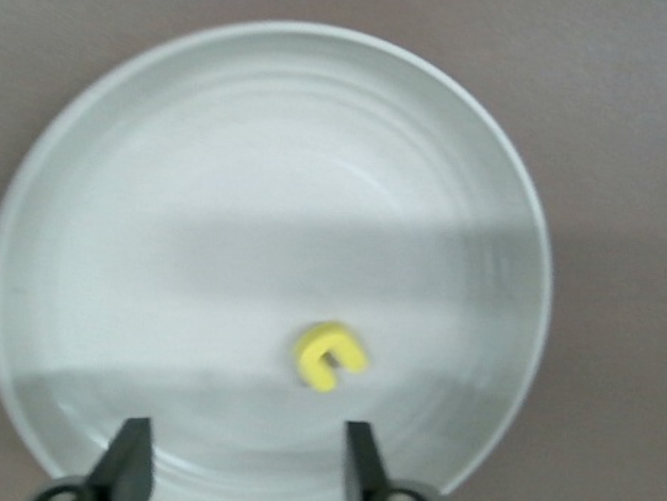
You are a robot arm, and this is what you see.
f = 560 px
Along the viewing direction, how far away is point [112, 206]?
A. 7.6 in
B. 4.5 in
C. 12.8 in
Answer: A.
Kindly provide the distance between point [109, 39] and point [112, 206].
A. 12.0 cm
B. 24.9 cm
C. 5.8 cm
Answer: C.
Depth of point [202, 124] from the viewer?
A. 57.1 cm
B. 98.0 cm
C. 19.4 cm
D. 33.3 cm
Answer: C.
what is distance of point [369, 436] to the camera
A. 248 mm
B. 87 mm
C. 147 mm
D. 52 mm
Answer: C.
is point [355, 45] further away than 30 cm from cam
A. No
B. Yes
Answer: A.
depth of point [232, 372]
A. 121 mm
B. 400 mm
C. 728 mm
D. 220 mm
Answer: D.
